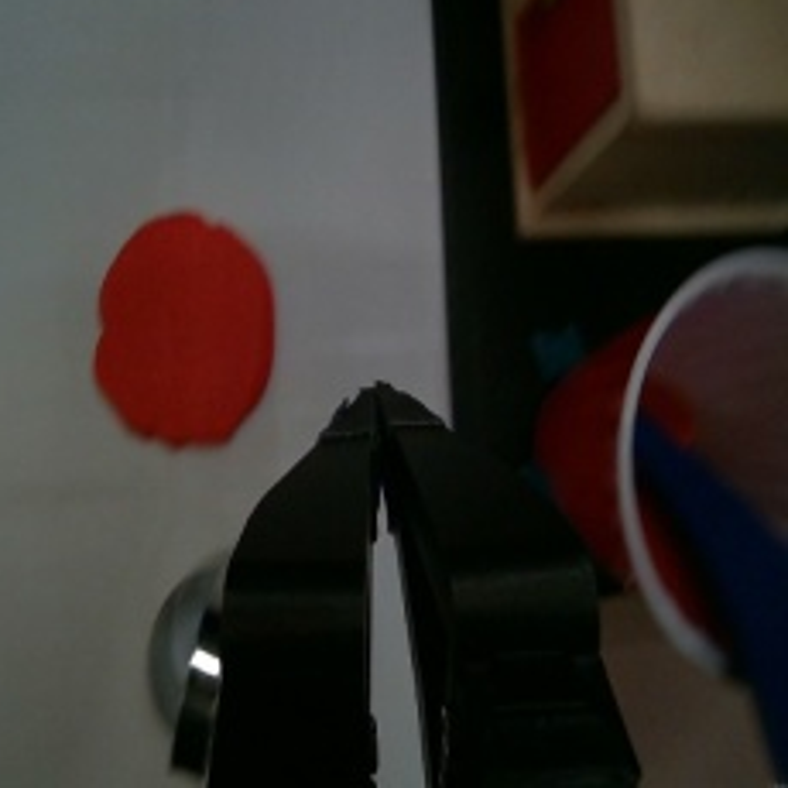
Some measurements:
Q: What's the flat red dough at pixel (186,330)'s width, in cm?
A: 7.9
Q: From where this photo was taken, how far away is the white cutting board at pixel (49,118), in cm?
A: 25.8
